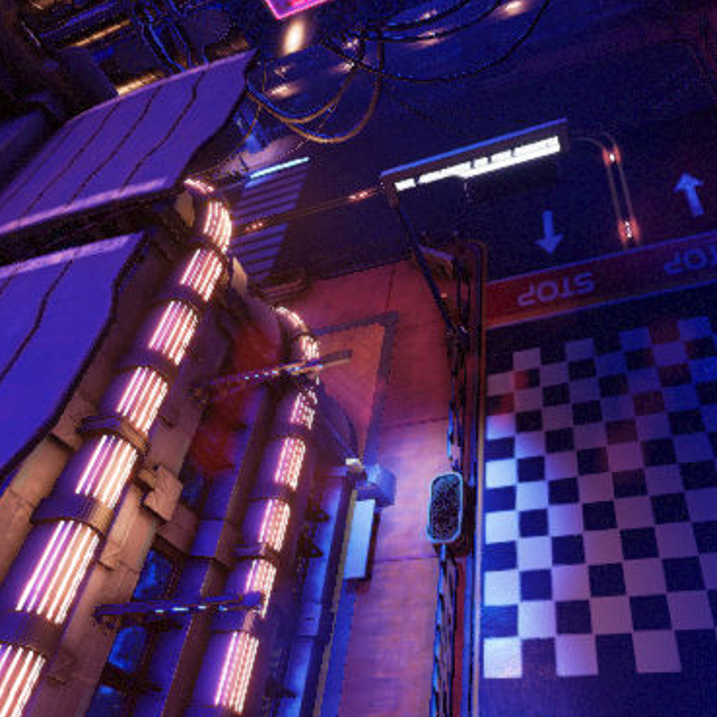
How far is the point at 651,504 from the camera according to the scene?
1564 cm

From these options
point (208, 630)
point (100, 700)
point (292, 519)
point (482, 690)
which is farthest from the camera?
point (292, 519)

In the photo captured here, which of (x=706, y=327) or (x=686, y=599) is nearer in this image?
(x=686, y=599)

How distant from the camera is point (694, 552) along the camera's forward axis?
1431 centimetres

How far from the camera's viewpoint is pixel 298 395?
17.1 metres

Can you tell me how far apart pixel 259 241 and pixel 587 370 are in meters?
21.3

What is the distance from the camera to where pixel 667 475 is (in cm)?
1599

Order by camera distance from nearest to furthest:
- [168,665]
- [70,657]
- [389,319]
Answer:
[70,657]
[168,665]
[389,319]

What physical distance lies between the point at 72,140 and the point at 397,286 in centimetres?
1718

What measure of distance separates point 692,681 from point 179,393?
12848 mm

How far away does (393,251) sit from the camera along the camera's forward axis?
2788 cm

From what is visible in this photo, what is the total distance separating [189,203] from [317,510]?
9379 millimetres

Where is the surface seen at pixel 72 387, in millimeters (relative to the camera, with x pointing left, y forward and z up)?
(2439, 5743, -281)

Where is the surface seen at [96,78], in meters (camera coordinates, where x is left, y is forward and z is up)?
(5.21, 13.83, 5.62)

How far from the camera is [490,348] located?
22240 mm

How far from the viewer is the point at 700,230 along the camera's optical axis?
2181 cm

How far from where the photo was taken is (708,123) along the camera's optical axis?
25962 millimetres

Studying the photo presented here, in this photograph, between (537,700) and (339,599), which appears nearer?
(537,700)

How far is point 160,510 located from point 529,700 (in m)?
9.41

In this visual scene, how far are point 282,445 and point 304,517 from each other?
11.9ft

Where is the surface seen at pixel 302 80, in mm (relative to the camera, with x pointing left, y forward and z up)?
(3217, 40900, 17203)

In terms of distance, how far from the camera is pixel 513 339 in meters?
22.1

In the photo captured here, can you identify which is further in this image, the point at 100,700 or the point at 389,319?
the point at 389,319
